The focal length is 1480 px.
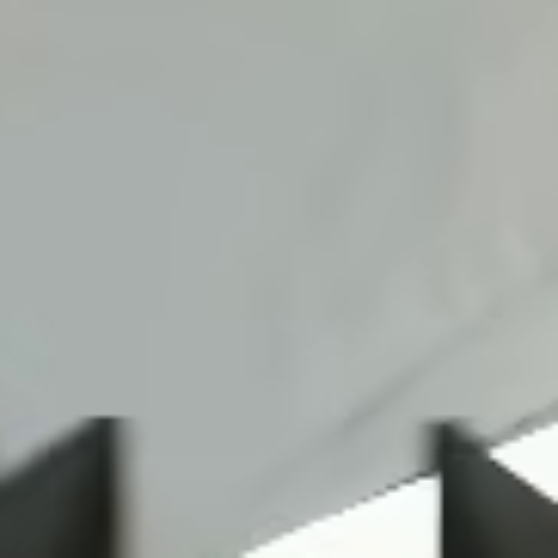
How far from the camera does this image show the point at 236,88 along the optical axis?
0.292 meters

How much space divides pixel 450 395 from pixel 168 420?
3.02 inches

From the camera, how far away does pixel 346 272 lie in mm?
318

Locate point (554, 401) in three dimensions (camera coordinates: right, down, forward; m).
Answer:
(0.069, 0.031, 0.367)

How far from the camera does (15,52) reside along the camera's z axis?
263 millimetres

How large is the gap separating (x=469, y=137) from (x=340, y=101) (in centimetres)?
3.8

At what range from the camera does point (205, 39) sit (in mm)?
285

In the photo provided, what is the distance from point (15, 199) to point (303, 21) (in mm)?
70

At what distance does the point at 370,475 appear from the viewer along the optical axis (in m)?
0.336

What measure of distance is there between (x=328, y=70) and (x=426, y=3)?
0.029m

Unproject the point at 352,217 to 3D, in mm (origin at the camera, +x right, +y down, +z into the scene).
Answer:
(16, -13, 316)

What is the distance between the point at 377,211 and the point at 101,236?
6.7 cm

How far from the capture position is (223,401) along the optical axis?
308mm

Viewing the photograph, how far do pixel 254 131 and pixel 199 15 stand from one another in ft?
0.089

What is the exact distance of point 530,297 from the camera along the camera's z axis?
353 millimetres

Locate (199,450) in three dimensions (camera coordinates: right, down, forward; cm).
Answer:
(-1.7, 3.6, 30.7)

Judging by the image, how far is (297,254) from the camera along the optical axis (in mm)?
310

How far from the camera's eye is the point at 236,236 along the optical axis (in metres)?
0.300
